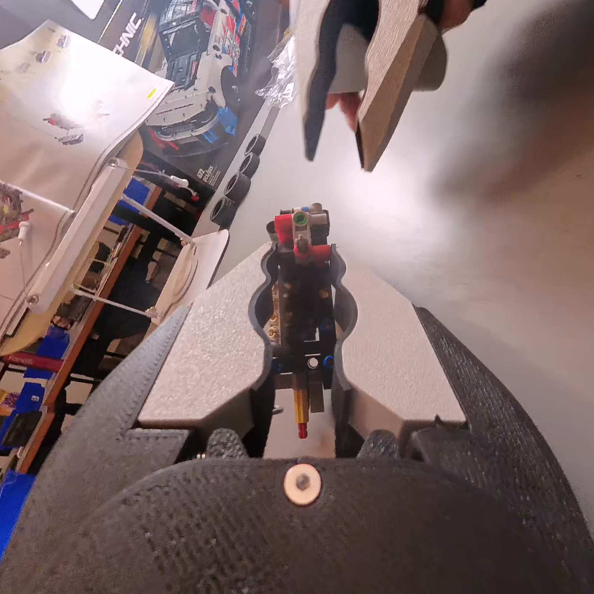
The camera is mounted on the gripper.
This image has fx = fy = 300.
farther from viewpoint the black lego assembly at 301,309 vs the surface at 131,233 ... The surface at 131,233.
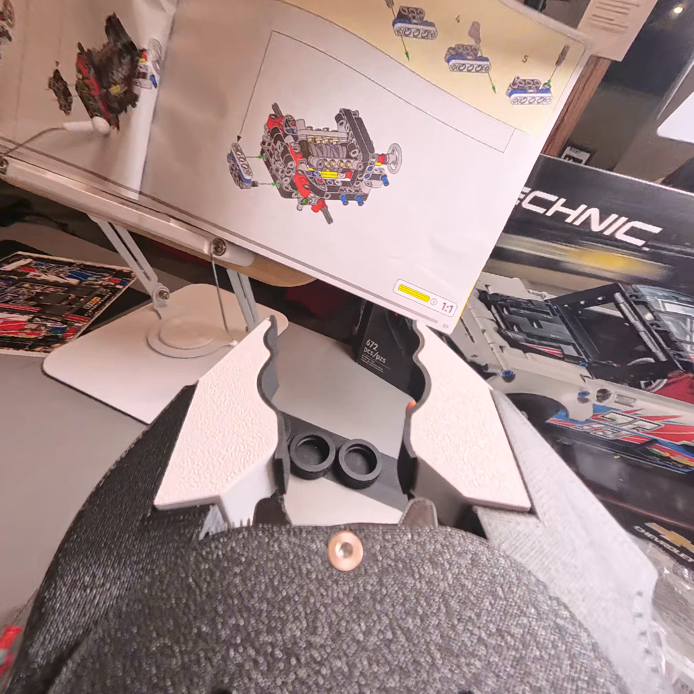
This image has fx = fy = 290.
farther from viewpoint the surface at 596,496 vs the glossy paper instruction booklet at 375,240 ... The surface at 596,496.
